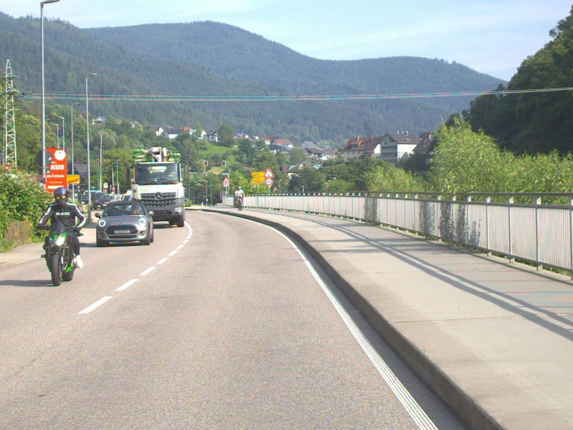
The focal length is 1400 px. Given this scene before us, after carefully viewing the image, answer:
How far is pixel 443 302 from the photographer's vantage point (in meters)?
16.4

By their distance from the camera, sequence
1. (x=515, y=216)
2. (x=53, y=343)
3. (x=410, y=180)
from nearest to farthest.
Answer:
(x=53, y=343), (x=515, y=216), (x=410, y=180)

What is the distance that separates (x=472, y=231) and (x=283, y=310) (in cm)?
1267

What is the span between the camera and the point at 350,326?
622 inches

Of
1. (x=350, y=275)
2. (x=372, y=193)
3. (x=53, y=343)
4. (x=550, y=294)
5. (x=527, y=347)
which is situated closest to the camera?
(x=527, y=347)

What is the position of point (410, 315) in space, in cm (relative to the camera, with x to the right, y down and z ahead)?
(131, 106, 1478)

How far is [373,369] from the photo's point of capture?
39.5 ft

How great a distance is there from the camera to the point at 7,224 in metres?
38.6

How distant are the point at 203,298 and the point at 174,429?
36.7ft

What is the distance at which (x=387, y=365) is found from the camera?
12.4m

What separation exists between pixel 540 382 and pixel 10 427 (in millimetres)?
3646

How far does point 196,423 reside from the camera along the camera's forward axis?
9338 mm

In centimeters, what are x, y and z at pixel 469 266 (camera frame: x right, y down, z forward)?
(301, 84, 2302)

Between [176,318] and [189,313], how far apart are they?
418mm

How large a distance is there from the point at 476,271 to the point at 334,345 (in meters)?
8.48

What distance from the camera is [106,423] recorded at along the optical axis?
9348mm

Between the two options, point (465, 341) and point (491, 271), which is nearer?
point (465, 341)

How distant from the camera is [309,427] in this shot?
30.1 ft

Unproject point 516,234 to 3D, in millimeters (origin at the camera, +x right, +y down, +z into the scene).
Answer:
(4033, 346, 24619)

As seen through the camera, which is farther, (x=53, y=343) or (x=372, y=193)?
(x=372, y=193)

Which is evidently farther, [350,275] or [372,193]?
[372,193]

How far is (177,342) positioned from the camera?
47.1 feet

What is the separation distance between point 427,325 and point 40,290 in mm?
10069
